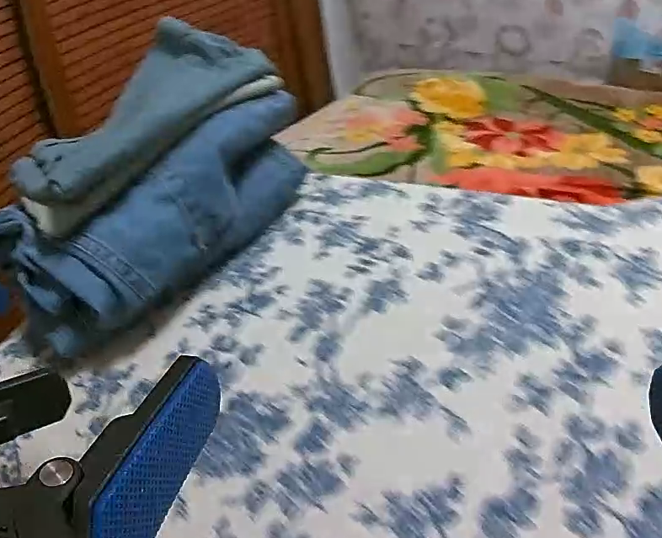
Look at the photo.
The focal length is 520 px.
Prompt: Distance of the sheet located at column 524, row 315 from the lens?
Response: 34.0 cm.

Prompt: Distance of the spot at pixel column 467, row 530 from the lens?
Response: 23.5 cm.

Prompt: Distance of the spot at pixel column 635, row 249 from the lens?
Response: 36.0 cm.

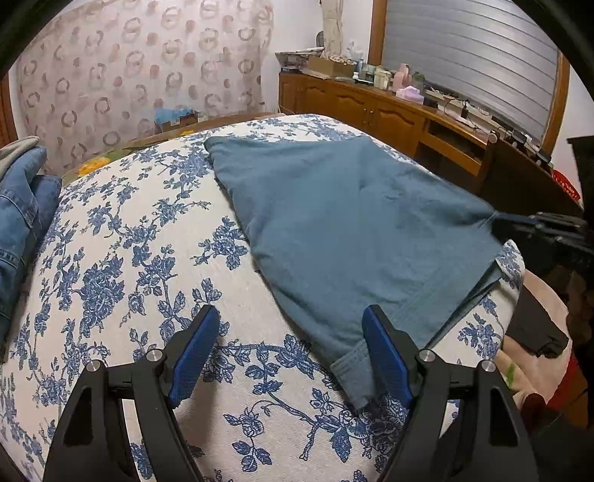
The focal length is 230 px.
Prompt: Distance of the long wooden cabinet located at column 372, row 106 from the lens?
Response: 128.0 cm.

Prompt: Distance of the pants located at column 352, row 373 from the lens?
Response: 10.5 cm.

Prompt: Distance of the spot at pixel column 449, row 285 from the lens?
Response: 14.7 cm.

